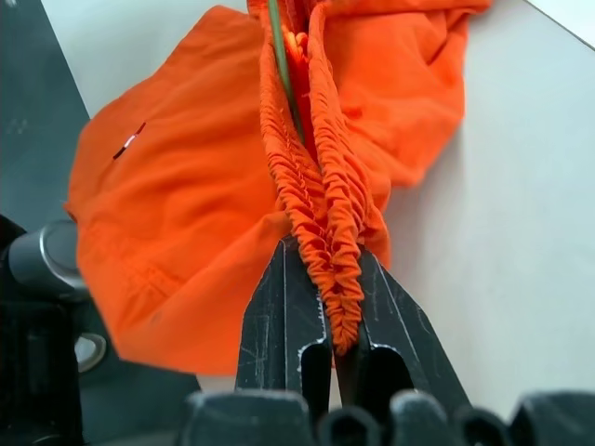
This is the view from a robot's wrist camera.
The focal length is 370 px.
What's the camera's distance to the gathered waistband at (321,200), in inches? Around 3.1 inches.
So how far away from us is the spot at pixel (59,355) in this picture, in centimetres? Around 37.7 centimetres.
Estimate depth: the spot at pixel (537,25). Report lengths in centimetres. Around 30.8 centimetres.
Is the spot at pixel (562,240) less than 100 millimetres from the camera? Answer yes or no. No.
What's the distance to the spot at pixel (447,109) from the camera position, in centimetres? Around 23.9 centimetres.
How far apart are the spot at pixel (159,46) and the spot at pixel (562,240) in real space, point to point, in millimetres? Around 359 millimetres.
